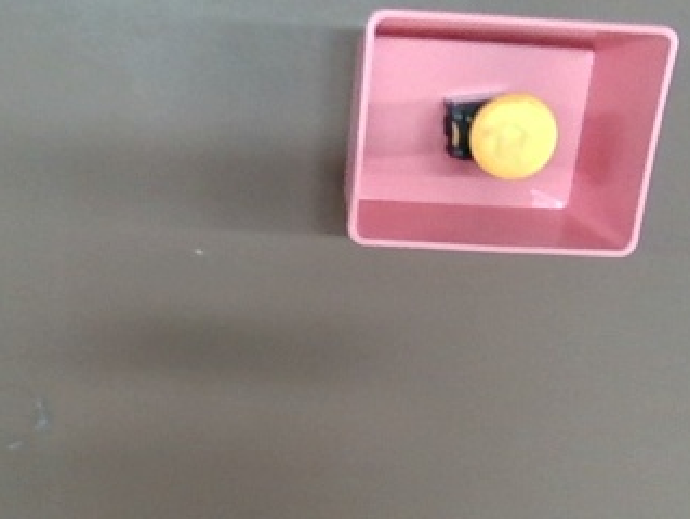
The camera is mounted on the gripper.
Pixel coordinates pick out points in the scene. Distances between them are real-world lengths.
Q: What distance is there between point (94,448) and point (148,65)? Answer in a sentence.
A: From point (94,448) to point (148,65) it is 23.1 cm.
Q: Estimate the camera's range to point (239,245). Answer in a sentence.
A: The depth of point (239,245) is 47.5 cm.
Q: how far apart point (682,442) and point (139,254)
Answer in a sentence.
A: distance from point (682,442) to point (139,254) is roughly 36.0 cm
